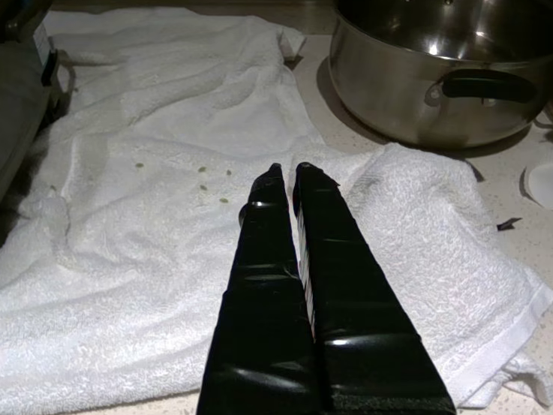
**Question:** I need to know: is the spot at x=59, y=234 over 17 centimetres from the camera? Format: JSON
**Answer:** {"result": true}

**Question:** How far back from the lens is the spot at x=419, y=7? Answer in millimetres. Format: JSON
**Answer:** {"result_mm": 595}

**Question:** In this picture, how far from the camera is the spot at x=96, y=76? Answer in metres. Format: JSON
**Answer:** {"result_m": 0.564}

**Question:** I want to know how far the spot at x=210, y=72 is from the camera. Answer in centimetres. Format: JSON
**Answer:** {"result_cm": 57.1}

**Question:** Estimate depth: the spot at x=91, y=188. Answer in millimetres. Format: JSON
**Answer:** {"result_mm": 432}

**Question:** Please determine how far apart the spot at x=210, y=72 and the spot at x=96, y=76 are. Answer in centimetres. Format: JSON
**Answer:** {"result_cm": 13.5}

